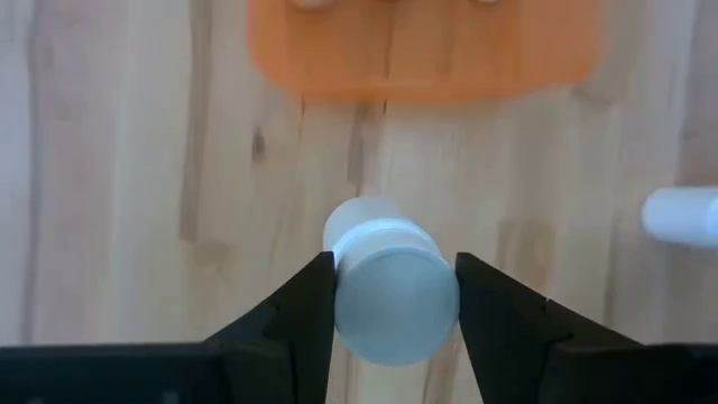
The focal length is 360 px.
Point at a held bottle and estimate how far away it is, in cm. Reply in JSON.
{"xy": [386, 294], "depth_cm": 9.7}
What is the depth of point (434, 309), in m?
0.10
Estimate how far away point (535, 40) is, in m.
0.26
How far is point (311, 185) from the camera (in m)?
0.25
